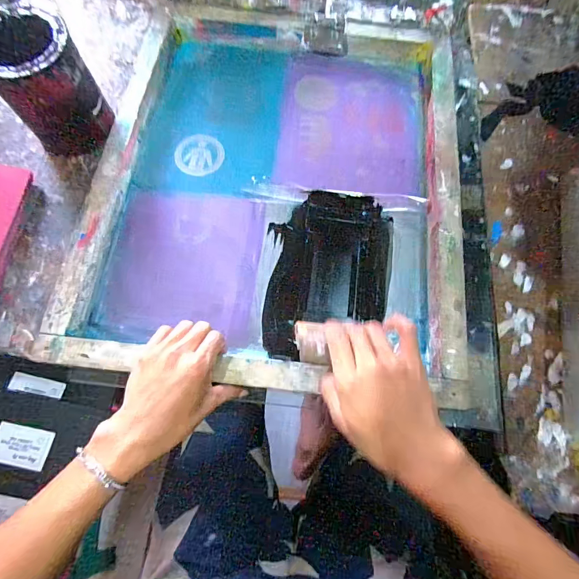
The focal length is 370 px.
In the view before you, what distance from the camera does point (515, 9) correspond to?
625mm

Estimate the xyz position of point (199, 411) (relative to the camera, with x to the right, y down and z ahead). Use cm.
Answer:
(-8.5, 11.5, 35.1)

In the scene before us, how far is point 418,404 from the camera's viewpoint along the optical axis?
0.992ft

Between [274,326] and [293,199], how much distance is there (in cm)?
17.5

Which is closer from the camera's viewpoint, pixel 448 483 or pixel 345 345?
pixel 448 483

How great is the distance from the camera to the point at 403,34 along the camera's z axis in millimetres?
549

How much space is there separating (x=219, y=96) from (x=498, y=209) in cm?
44.7

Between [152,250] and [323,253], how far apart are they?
22.0cm

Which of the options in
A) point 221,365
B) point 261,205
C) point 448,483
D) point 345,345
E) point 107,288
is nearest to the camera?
point 448,483

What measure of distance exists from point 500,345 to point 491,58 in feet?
1.55

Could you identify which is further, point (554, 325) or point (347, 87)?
point (347, 87)

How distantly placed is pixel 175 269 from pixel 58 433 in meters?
0.31

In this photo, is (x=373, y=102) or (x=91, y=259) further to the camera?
(x=373, y=102)

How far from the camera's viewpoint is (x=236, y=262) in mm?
468

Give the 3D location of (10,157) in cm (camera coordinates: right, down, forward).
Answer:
(-39.9, -18.9, 51.8)

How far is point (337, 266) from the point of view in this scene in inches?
18.48

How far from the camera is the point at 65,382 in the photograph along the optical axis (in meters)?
0.56

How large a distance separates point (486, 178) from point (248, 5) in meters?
0.46

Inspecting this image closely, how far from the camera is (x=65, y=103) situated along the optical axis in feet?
1.45

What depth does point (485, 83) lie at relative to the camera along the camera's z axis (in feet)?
1.90

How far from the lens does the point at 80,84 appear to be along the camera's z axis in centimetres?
45.1

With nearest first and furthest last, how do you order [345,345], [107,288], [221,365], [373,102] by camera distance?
[345,345] < [221,365] < [107,288] < [373,102]

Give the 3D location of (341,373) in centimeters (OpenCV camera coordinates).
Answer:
(4.5, 7.1, 31.6)
